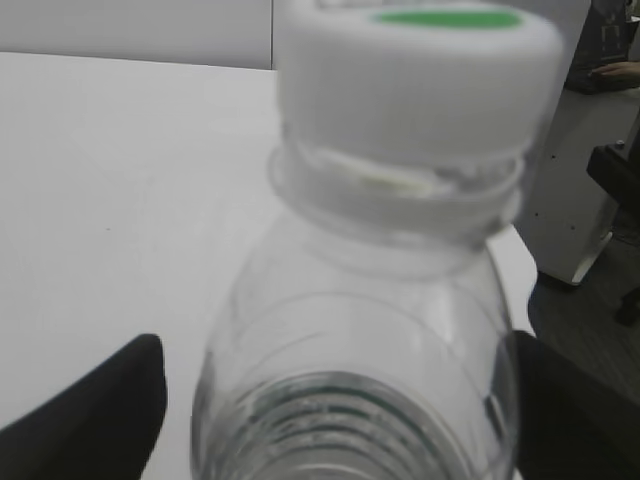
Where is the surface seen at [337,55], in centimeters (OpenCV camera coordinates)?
(2.0, -19.4, 56.8)

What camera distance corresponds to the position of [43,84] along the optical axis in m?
0.51

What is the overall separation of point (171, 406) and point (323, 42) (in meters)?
0.47

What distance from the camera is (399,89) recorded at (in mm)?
551

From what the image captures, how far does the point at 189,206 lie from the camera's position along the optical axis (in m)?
0.34

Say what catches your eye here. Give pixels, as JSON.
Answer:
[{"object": "bottle", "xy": [351, 381]}]

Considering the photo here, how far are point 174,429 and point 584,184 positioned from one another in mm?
1095

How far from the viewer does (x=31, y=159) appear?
15.05 inches

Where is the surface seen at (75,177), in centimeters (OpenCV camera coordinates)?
(-18.0, -3.4, 36.4)

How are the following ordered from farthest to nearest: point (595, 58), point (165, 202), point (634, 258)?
point (634, 258)
point (595, 58)
point (165, 202)

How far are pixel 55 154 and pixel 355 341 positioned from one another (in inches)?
11.47

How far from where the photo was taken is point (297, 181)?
385 millimetres

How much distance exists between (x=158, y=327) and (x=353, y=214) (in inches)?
6.23

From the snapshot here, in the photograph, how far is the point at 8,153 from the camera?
38.7cm

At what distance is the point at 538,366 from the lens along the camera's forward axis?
9.8cm

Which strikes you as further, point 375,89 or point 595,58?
point 595,58

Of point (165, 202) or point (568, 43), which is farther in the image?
point (568, 43)

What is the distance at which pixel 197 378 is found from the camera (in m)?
0.23
